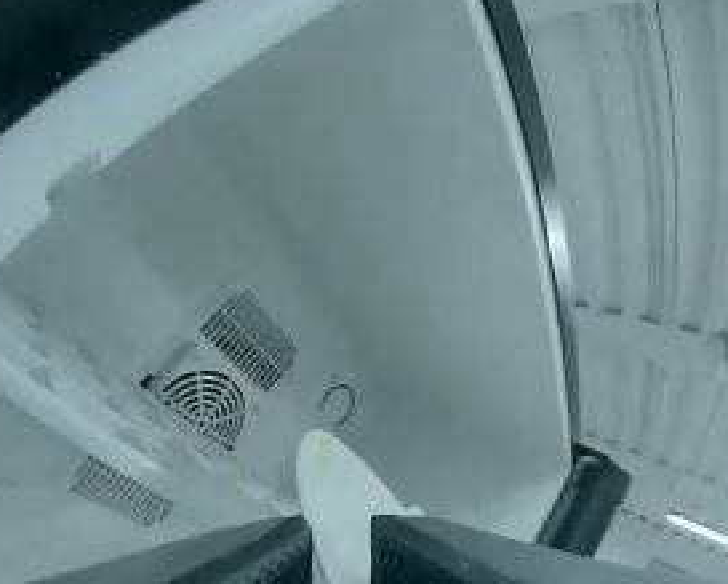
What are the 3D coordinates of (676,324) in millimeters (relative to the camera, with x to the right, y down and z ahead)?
(2512, 213, 2804)

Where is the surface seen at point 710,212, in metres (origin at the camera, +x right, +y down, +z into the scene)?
(2.126, -0.529, 2.060)

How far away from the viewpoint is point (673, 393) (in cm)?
329.8

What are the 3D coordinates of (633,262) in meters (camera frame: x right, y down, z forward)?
(2.004, -0.246, 2.720)

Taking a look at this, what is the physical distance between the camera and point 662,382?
3.300 meters

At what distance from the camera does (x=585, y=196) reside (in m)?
2.621

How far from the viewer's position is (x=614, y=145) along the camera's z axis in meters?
2.222

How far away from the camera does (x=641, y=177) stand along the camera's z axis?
7.369 ft

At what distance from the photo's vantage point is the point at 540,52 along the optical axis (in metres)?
2.087

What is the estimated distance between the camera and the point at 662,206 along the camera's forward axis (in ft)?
7.452

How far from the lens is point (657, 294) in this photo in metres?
2.764

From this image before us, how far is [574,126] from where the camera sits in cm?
230.6
